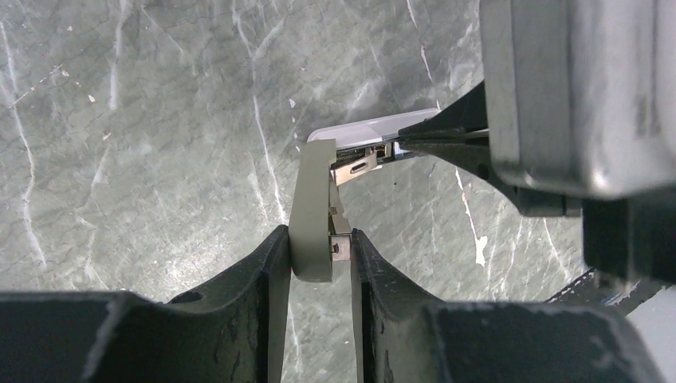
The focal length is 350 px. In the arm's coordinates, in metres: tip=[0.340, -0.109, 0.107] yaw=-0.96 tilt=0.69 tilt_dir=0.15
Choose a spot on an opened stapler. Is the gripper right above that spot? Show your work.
Opened stapler: at (312, 191)
Spot straight below the gripper: (323, 234)
Gap right in the picture ≈ 0.000 m
Gap up in the picture ≈ 0.014 m
Picture right, in the arm's axes = (cos(yaw), sin(yaw)) = (cos(-0.96), sin(-0.96)) = (0.574, -0.819)
Picture up, in the arm's axes = (-sin(yaw), cos(yaw)) = (0.819, 0.574)
Move = gap right × picture right + gap up × picture up = 0.000 × (0.574, -0.819) + 0.014 × (0.819, 0.574) = (0.011, 0.008) m
New position = tip + move = (0.340, -0.109) + (0.011, 0.008) = (0.351, -0.101) m
Distance to move = √(0.011² + 0.008²) = 0.014 m
Lined up (within 0.02 m)? 0.014 < 0.02, so yes
